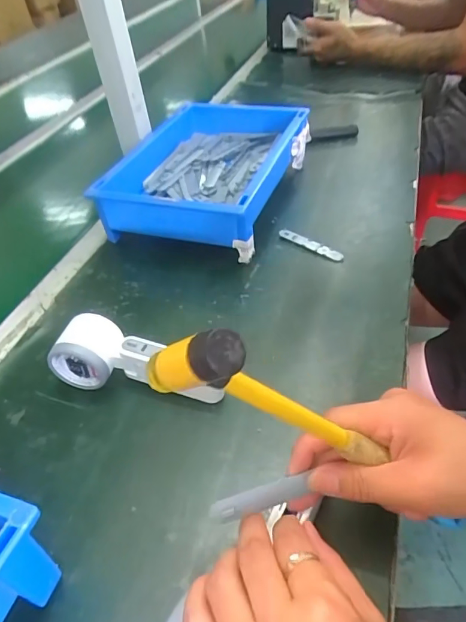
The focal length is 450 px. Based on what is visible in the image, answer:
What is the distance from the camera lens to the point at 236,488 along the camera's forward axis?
36.4cm

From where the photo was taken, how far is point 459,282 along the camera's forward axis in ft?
2.563

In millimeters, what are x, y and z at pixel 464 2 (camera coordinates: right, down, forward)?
(693, -925, 1360)

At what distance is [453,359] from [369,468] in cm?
49.8

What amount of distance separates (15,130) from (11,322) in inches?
47.87

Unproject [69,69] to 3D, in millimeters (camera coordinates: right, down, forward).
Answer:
(-675, -994, 1872)

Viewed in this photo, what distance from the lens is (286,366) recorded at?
441 mm

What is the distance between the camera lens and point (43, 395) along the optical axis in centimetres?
45.0

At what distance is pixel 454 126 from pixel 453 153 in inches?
3.21

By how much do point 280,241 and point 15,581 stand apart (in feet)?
1.490

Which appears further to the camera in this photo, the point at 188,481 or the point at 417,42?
the point at 417,42

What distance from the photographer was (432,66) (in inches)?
43.39

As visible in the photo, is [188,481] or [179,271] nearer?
[188,481]

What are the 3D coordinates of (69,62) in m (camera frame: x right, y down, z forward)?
(-0.658, -0.999, 1.823)

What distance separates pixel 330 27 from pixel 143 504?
4.097 ft

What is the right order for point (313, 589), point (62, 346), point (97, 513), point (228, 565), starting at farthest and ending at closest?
point (62, 346)
point (97, 513)
point (228, 565)
point (313, 589)

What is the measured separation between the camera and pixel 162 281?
571 millimetres

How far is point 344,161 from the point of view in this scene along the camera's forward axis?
2.603 feet

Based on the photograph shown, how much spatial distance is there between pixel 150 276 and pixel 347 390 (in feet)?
0.962

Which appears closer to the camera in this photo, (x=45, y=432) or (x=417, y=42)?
(x=45, y=432)

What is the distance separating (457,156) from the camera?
1238 millimetres

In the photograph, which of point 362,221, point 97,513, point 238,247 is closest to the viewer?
point 97,513

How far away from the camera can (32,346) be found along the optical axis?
0.495 meters
